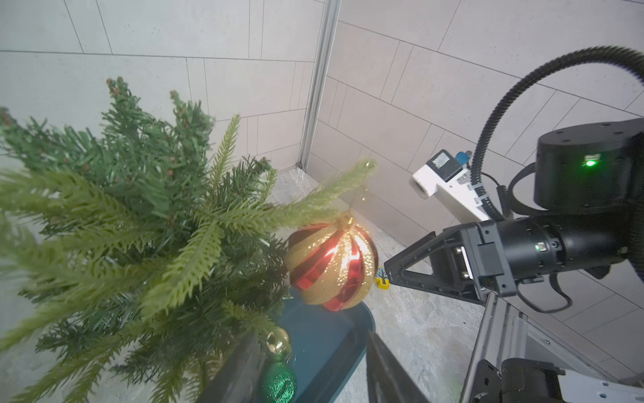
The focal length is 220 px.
EE-frame delta to the green ornament near 280,381 (cm; positive means left and down and forward): +5.0, +27.4, +12.7
